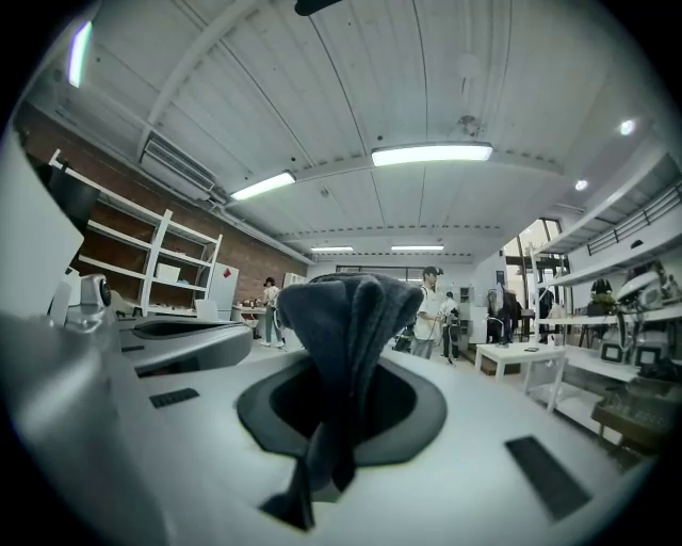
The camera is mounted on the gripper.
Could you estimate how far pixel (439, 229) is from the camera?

315.9 cm

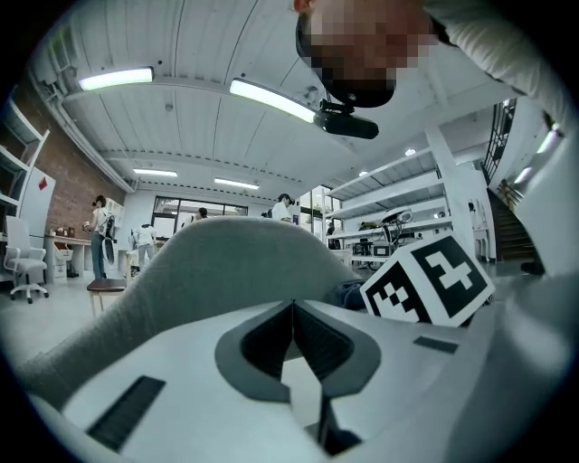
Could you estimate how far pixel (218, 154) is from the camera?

266.6 cm

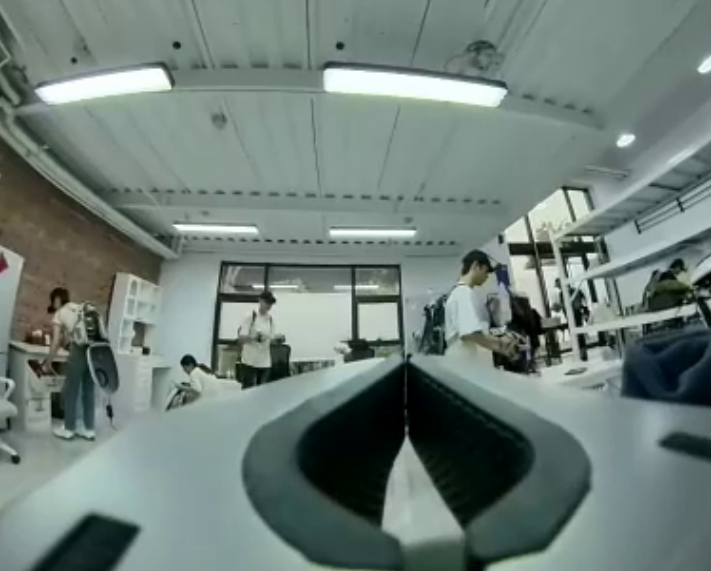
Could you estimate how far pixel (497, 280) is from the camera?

543.9 cm

